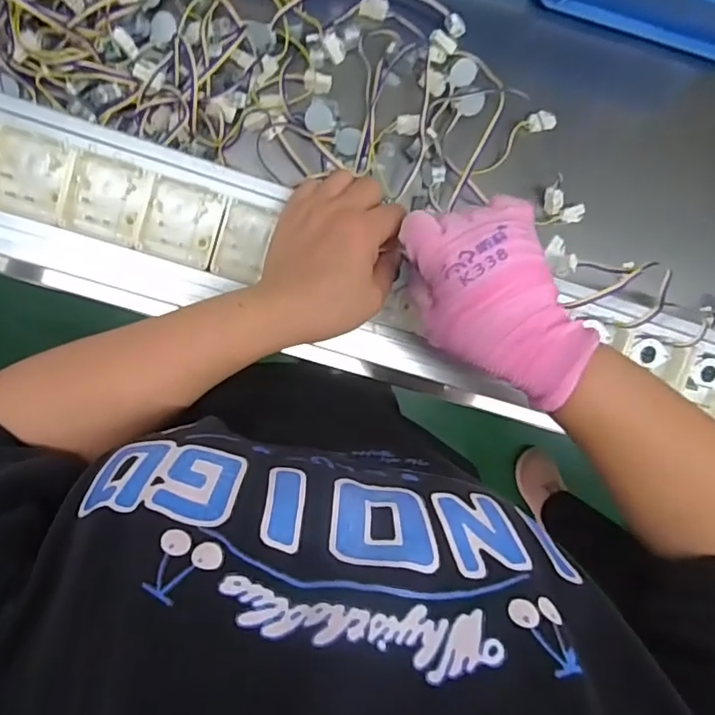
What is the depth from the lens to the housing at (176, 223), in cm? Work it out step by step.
Edges: (193, 185), (170, 260)
Real size across the view ≈ 5.4 cm
Size in the image = √((193 − 170)² + (260 − 185)²) = 78 px
Focal length ≈ 560 px
Distance from the camera = focal length × real size / size in the image = 560 × 5.4 / 78 = 38.8 cm
